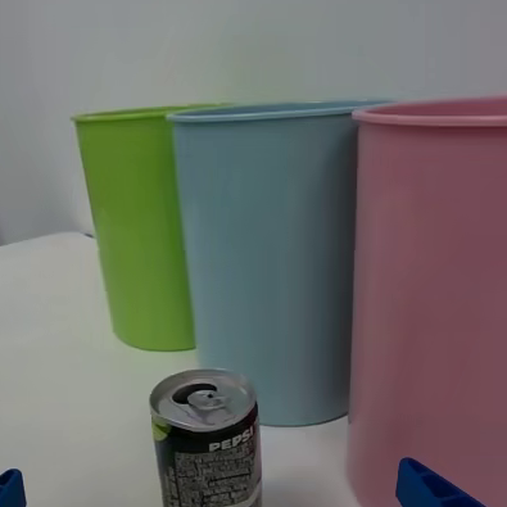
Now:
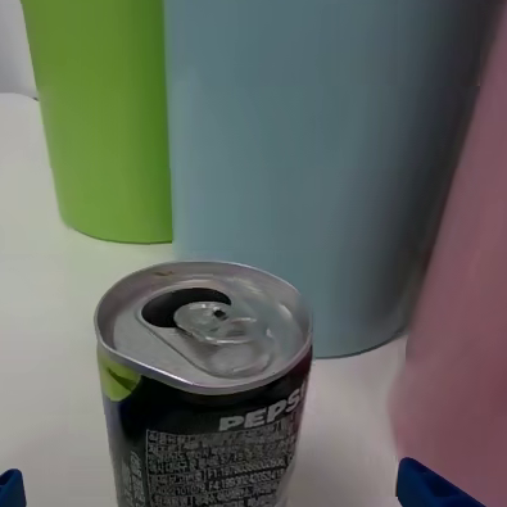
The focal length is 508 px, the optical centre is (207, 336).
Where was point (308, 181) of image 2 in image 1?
[273, 311]
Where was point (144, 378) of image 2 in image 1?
[172, 426]
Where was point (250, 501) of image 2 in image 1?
[232, 494]
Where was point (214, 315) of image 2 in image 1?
[208, 396]
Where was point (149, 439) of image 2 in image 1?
[176, 458]
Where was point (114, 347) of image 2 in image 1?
[159, 413]
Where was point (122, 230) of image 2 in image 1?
[159, 341]
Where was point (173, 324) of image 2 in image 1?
[187, 402]
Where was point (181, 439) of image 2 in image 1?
[192, 457]
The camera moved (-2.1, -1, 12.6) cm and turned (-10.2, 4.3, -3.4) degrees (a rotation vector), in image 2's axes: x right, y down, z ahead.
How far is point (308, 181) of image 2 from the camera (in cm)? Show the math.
Same point in image 1: (273, 311)
Lens distortion: small
With the camera's turn undone = (273, 311) rotated by (10.2, -4.3, 3.4) degrees = (240, 222)
Disparity in x = 240 - 308 = -68 px
Pixels from centre = 240 - 207 = 33 px
Depth = (focal length × move right - pixels from centre × move ahead) / disparity = (508 × (-2.1) - 33 × 12.6) / (-68) = (-1066.8 - 415.8) / (-68) = -1482.6 / (-68) = 21.8 cm
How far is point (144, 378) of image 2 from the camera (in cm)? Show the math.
Same point in image 1: (172, 426)
Lens distortion: small
With the camera's turn undone = (172, 426) rotated by (10.2, -4.3, 3.4) degrees = (132, 332)
Disparity in y = 332 - 378 = -46 px
Pixels from centre = 332 - 336 = -4 px
Depth = (focal length × move down - pixels from centre × move ahead) / disparity = (508 × (-1) - (-4) × 12.6) / (-46) = (-508 - (-50.4)) / (-46) = -457.6 / (-46) = 9.9 cm
